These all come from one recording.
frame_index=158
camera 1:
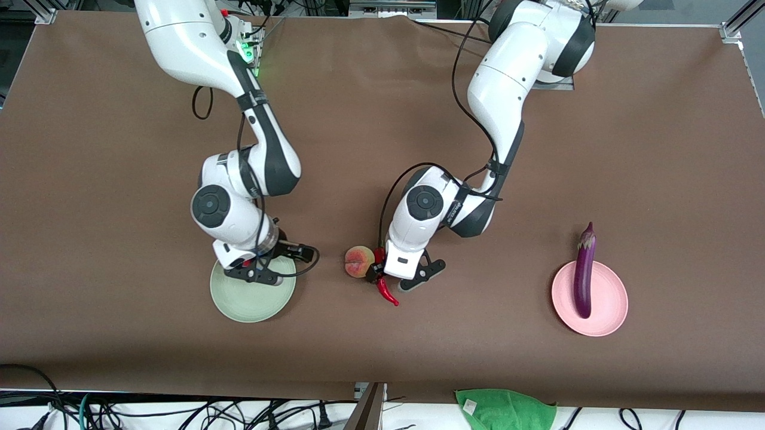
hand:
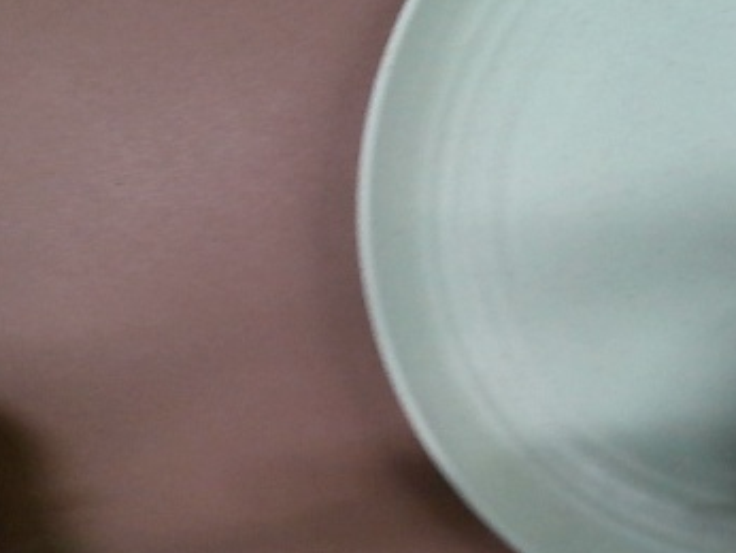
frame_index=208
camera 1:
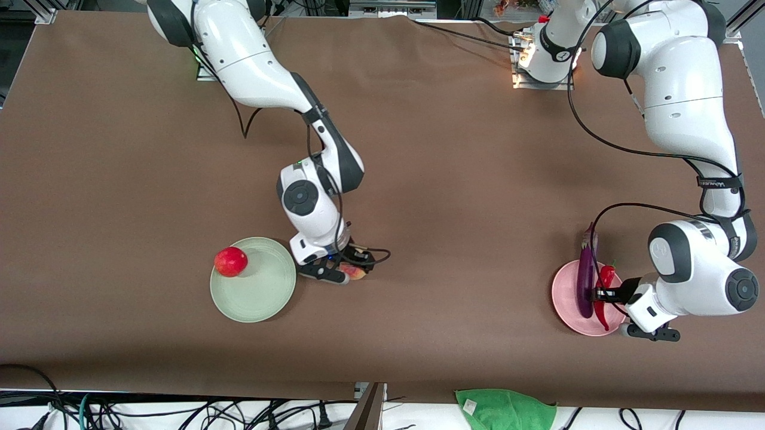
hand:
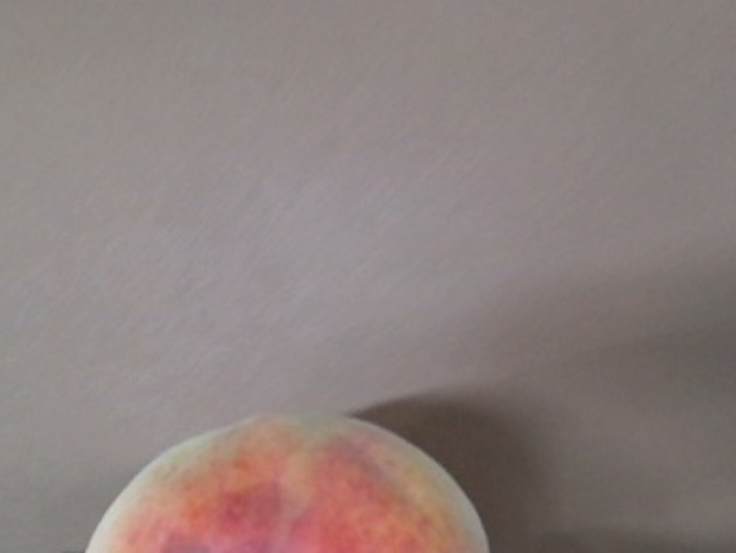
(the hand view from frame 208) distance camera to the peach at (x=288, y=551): 0.117 m
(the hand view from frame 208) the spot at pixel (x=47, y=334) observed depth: 0.207 m
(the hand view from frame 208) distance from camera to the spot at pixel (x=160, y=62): 0.201 m
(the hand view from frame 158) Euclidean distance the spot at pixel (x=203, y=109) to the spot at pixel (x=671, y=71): 0.129 m
